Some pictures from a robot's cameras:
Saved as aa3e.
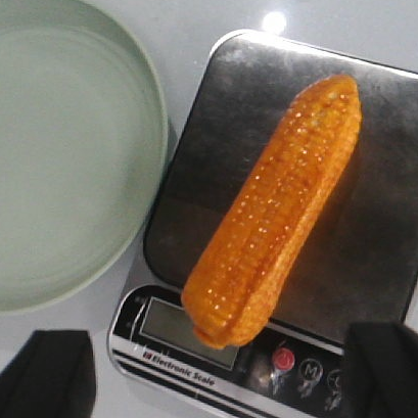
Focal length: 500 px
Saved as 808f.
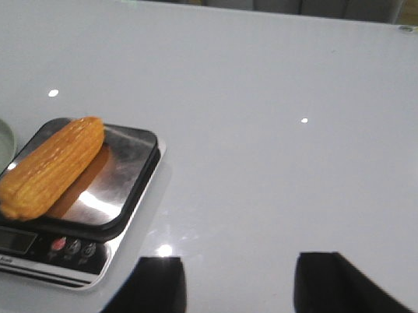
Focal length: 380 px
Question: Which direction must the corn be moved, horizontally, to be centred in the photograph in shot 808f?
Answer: right

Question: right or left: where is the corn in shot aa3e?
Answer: right

